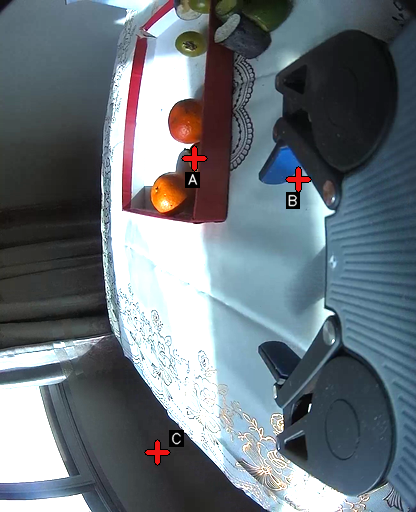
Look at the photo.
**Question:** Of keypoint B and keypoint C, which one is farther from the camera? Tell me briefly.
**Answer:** Keypoint C is deeper.

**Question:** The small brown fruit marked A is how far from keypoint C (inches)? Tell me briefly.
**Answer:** Roughly 29.9 inches.

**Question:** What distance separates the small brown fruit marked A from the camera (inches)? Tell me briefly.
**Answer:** Depth: 7.3 inches.

